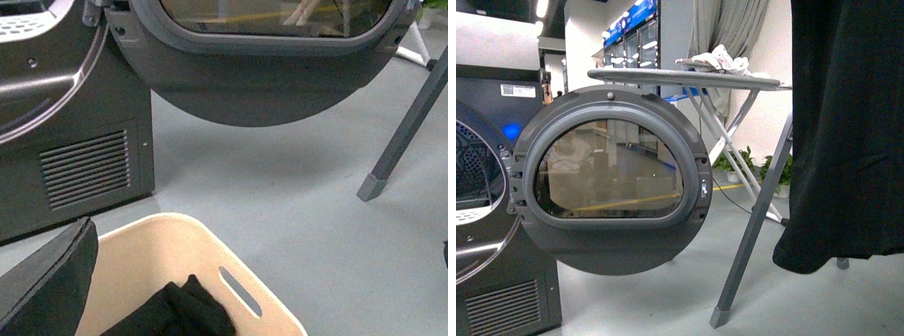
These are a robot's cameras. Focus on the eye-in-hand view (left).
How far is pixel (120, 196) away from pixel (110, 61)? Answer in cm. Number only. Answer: 28.6
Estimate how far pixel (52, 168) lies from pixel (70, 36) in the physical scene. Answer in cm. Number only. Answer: 24.4
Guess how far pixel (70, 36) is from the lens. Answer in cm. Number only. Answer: 66.1
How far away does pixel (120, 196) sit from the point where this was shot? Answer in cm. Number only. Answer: 87.3
